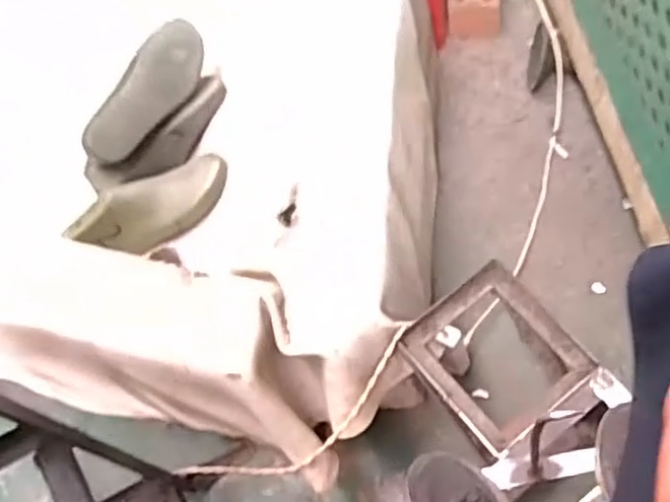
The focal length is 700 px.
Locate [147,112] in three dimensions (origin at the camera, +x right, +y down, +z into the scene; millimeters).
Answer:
(-263, -198, 1154)

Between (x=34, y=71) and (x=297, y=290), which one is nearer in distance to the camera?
(x=297, y=290)

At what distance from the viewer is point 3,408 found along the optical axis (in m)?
0.80

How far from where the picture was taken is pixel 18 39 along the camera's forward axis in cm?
149.4

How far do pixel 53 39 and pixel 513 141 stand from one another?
2.869ft

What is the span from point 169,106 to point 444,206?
49.6cm

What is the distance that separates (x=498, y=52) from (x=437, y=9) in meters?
0.15

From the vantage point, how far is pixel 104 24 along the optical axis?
1478 millimetres

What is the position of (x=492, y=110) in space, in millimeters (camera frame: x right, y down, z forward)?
(321, -279, 1412)

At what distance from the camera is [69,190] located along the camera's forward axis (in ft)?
5.01

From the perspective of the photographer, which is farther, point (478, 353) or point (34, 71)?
point (34, 71)

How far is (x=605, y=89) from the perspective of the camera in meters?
1.17

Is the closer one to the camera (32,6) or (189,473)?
(189,473)

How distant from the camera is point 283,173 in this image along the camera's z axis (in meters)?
1.06

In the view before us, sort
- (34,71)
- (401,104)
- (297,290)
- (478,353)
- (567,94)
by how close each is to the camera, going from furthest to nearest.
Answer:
(34,71) → (567,94) → (478,353) → (401,104) → (297,290)

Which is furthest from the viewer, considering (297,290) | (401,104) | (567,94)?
(567,94)

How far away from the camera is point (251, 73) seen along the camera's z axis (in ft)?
4.06

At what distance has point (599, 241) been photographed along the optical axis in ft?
4.03

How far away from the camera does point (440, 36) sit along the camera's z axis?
147.1 centimetres

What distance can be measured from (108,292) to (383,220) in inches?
14.34

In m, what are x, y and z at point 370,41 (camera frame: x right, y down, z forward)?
(0.065, -0.322, 1.155)

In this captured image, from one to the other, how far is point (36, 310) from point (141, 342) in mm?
146

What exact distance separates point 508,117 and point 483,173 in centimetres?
13.5
